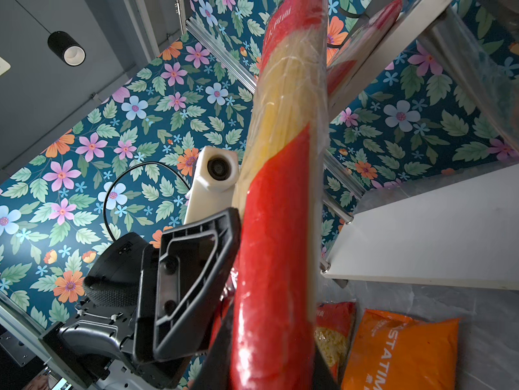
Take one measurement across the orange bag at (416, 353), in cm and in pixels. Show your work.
True span ≈ 15.4 cm
Edges: (352, 349), (456, 356)
Span in the image = sqrt((456 - 352)^2 + (356 - 349)^2) = 104 px
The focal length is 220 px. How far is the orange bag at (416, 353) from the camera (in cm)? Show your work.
Depth = focal length * true span / span in the image = 220 * 15.4 / 104 = 32.6 cm
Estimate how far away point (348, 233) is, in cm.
62.0
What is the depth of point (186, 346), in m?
0.117
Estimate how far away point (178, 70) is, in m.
0.837
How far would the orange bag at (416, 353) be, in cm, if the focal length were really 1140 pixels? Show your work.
Depth = focal length * true span / span in the image = 1140 * 15.4 / 104 = 168.8 cm
